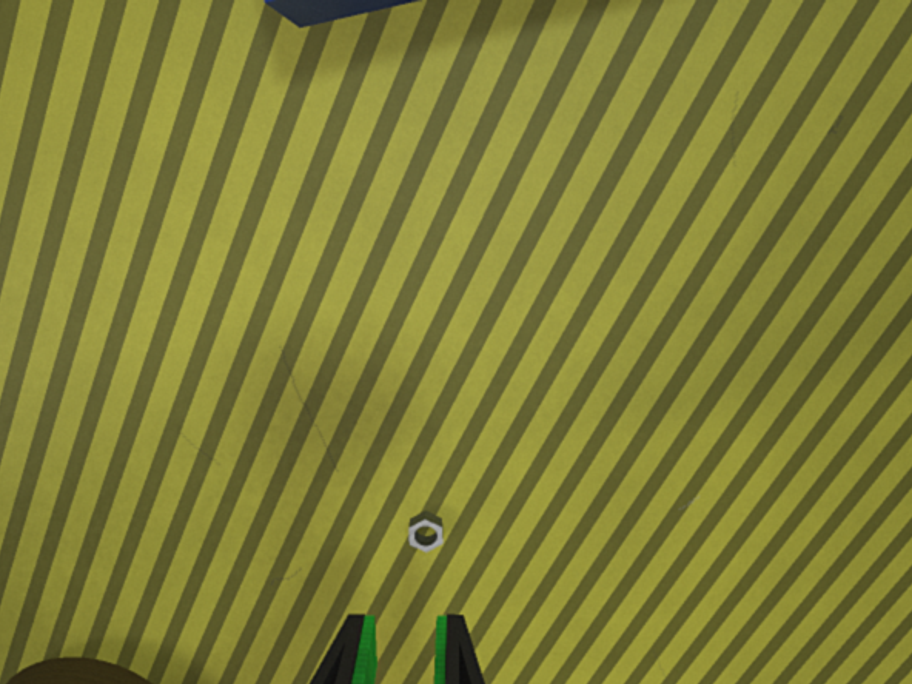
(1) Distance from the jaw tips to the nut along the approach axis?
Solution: 5.7 centimetres
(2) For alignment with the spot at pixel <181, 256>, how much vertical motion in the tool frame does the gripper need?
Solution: Up: 6.9 centimetres
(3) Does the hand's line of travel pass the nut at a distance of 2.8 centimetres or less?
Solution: Yes
